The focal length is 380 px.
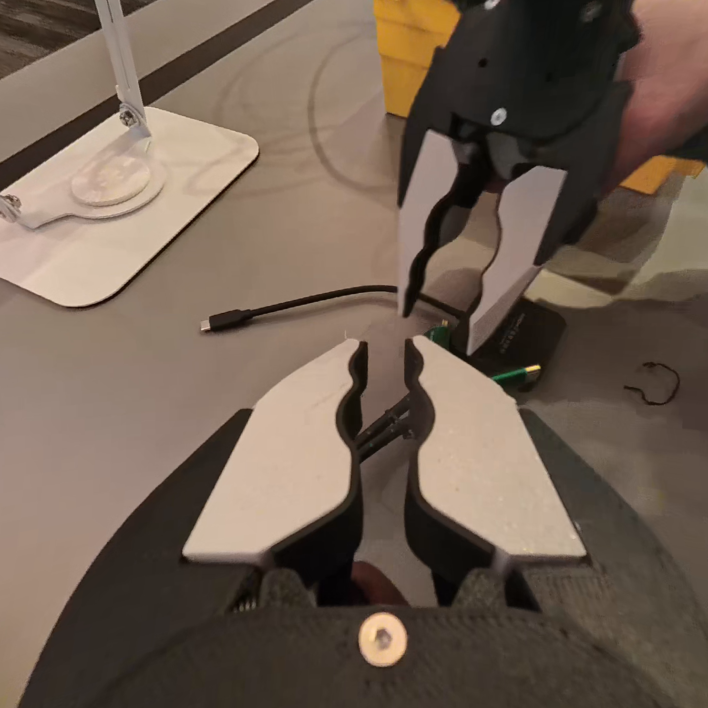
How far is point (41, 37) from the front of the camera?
88.24 inches

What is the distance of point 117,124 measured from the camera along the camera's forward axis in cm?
41.4

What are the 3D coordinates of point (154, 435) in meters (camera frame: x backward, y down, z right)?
(-0.237, 0.050, -0.116)

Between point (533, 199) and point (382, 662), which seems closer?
point (382, 662)

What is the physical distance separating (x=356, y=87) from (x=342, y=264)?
0.26 m

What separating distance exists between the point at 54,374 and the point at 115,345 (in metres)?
0.04

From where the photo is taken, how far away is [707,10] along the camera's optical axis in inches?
6.33

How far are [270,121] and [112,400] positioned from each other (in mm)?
315

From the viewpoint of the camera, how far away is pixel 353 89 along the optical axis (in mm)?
435

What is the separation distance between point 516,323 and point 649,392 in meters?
0.09

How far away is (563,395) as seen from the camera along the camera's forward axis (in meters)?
0.23

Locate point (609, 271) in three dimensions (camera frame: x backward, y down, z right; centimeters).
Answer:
(-27.6, -6.0, 19.4)

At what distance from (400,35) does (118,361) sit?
13.48 inches

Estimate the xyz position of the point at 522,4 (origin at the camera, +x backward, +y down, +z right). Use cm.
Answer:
(-15.4, -13.7, 6.8)

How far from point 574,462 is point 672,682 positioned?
3.7 cm

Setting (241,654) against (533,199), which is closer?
(241,654)

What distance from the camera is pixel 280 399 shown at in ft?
0.32

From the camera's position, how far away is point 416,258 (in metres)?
0.22

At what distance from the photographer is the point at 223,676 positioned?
1.78 inches

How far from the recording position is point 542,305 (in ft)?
0.87
